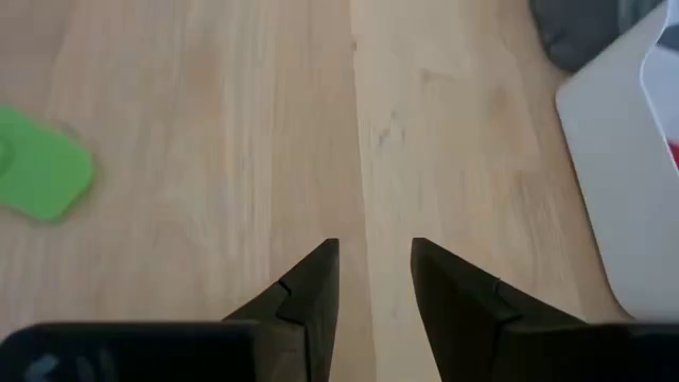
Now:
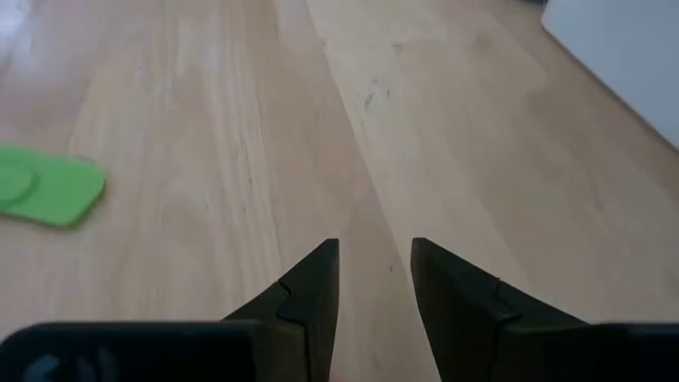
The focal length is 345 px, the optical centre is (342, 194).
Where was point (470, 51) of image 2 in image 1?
[486, 105]
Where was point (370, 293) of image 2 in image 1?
[338, 352]
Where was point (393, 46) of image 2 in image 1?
[420, 73]
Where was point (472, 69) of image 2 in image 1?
[482, 129]
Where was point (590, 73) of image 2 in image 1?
[571, 165]
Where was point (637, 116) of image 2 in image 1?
[588, 222]
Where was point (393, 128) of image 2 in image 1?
[396, 180]
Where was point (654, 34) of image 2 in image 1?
[633, 170]
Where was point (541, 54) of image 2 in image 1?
[542, 130]
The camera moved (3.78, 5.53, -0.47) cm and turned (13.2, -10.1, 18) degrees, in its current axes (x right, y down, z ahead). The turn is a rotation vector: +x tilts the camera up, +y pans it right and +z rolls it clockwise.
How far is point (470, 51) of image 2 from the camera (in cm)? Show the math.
In image 1: (486, 105)
Lens distortion: small
Without the rotation = (486, 105) rotated by (-13.2, 10.1, -18) degrees = (529, 130)
Disparity in y = 130 - 51 = 79 px
Pixels from centre = 130 - 194 = -64 px
Depth = (focal length * move down - pixels from centre * move ahead) / disparity = (345 * 5.53 - (-64) * (-0.47)) / 79 = (1907.85 - 30.08) / 79 = 1877.77 / 79 = 23.8 cm
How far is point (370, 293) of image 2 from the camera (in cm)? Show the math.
In image 1: (338, 352)
Lens distortion: small
Without the rotation = (338, 352) rotated by (-13.2, 10.1, -18) degrees = (475, 449)
Disparity in y = 449 - 293 = 156 px
Pixels from centre = 449 - 194 = 255 px
Depth = (focal length * move down - pixels from centre * move ahead) / disparity = (345 * 5.53 - 255 * (-0.47)) / 156 = (1907.85 - (-119.85)) / 156 = 2027.7 / 156 = 13.0 cm
